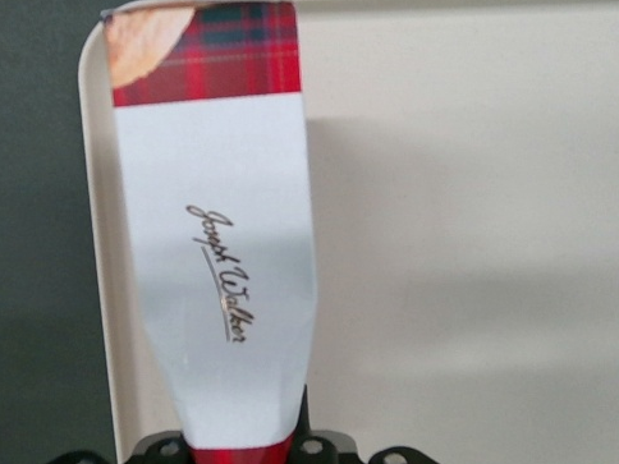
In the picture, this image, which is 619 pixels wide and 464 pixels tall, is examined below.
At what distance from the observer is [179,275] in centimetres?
10.4

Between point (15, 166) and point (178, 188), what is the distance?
0.552ft

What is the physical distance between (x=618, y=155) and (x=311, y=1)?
163 millimetres

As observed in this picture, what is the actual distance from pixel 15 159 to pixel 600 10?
280mm

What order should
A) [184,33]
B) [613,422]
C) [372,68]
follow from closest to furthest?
[184,33], [372,68], [613,422]

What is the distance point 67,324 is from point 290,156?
188mm

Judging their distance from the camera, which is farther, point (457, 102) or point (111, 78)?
point (457, 102)

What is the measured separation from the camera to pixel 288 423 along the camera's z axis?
0.367 ft

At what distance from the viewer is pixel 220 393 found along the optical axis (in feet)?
0.35

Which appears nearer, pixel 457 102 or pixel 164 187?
pixel 164 187

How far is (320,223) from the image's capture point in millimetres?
240

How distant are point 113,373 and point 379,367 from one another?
0.13 metres

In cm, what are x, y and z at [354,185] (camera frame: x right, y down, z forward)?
(2.1, -2.2, 24.0)

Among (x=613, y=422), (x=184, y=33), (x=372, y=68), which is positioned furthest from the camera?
(x=613, y=422)

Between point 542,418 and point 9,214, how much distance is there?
285 millimetres

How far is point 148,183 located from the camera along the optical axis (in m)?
0.10

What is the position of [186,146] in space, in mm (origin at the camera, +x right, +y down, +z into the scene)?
(-25, -17, 100)

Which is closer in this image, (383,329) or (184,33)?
(184,33)

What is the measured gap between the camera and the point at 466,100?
0.785ft

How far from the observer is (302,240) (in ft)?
0.34

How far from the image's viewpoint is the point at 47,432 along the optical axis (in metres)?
0.24

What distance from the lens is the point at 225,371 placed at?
108 millimetres

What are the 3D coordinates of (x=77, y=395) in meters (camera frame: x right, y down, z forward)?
(-0.117, 0.082, 0.241)
